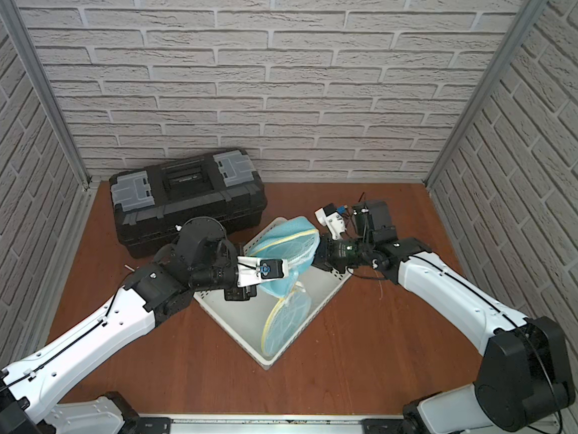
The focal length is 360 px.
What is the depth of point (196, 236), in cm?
53.7
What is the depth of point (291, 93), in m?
1.020
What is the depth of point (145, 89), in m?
1.011
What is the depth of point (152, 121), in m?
1.091
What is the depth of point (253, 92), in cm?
102.0
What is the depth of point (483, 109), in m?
1.014
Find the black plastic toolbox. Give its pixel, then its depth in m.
(149, 207), 0.930 m
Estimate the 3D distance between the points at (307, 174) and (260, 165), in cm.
17.5
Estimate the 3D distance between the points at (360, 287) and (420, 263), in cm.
41.6
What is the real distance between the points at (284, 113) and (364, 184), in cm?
38.2
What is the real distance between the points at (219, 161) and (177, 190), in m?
0.150
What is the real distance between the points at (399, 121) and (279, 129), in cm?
35.9
